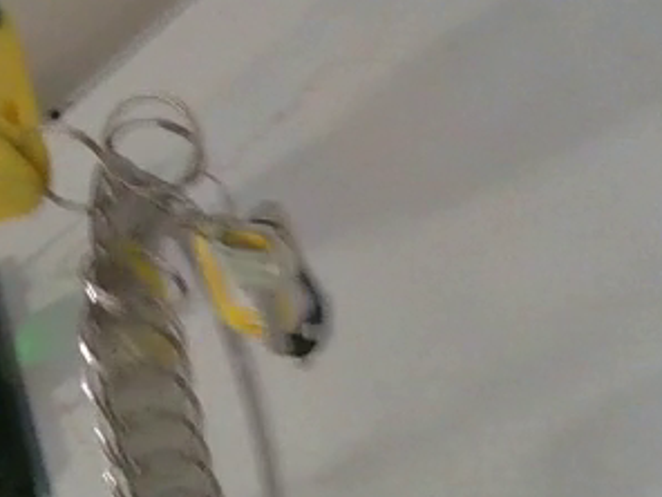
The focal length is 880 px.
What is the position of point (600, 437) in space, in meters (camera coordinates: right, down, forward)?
(0.081, 0.058, 0.280)

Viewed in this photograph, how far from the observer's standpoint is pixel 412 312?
34.9 cm

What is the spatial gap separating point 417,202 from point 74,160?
285mm

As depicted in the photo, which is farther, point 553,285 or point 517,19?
point 517,19

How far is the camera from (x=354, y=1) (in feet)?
1.703

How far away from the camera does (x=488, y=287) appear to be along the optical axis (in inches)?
13.33

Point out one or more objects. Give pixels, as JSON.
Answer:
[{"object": "brassy-yellow key", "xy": [251, 263]}]

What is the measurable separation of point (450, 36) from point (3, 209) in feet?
1.032

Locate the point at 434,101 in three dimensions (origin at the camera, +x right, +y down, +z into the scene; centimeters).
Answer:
(4.7, -6.8, 42.5)

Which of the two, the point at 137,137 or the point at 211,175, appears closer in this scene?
the point at 211,175

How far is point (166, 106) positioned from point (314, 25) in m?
0.105

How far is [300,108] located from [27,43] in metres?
0.330

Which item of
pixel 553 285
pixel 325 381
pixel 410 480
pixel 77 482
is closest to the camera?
pixel 410 480

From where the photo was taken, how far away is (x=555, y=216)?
0.345m

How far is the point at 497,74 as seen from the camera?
1.360 feet

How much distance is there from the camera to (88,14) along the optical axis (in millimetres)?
709

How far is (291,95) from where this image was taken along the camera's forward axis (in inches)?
19.32

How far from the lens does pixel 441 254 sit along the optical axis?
1.186 feet
